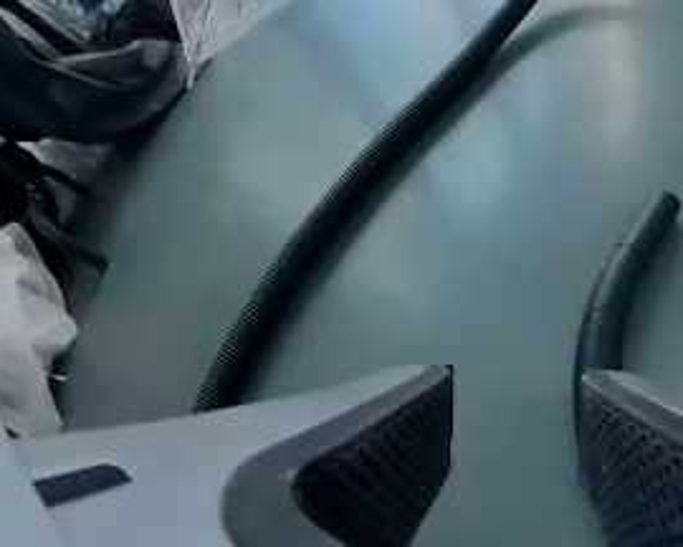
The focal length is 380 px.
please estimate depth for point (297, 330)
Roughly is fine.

448 mm

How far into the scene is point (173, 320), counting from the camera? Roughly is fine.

600 mm

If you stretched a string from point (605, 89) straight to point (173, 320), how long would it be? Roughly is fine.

659 mm

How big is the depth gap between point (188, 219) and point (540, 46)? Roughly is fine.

291 mm

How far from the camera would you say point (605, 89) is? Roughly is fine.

321 mm

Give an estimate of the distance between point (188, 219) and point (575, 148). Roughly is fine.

617 mm

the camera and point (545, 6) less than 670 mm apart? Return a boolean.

True

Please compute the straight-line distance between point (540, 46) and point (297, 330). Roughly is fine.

468 mm

